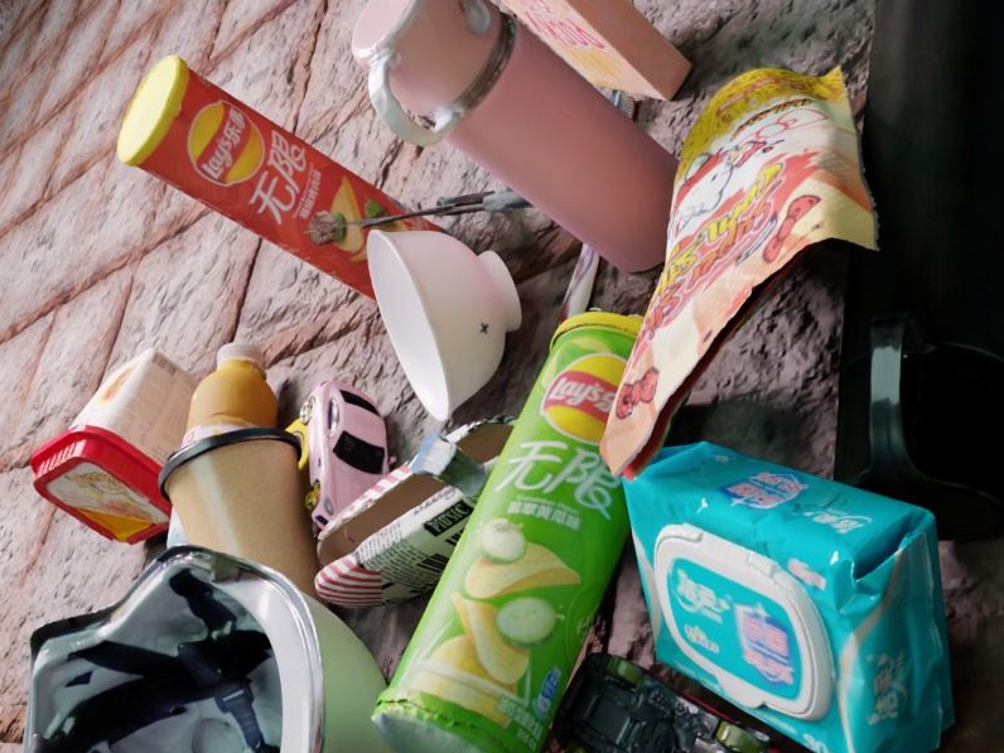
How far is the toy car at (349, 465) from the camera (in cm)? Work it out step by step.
Edge pixels: (323, 381), (336, 516)
Actual span ~ 8.5 cm
Span in the image = sqrt((336 - 323)**2 + (516 - 381)**2) = 136 px
Focal length ~ 1160 px
Distance = focal length * actual span / span in the image = 1160 * 8.5 / 136 = 72.5 cm
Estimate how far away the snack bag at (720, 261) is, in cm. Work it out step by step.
Edge pixels: (741, 74), (631, 479)
Actual span ~ 17.0 cm
Span in the image = sqrt((741 - 631)**2 + (479 - 74)**2) = 420 px
Distance = focal length * actual span / span in the image = 1160 * 17.0 / 420 = 47.0 cm
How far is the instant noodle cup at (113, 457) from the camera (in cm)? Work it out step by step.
Edge pixels: (197, 381), (67, 513)
Actual span ~ 15.0 cm
Span in the image = sqrt((197 - 67)**2 + (513 - 381)**2) = 185 px
Distance = focal length * actual span / span in the image = 1160 * 15.0 / 185 = 94.1 cm
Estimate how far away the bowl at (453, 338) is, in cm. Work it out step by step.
Edge pixels: (373, 230), (449, 421)
Actual span ~ 12.1 cm
Span in the image = sqrt((449 - 373)**2 + (421 - 230)**2) = 206 px
Distance = focal length * actual span / span in the image = 1160 * 12.1 / 206 = 68.1 cm
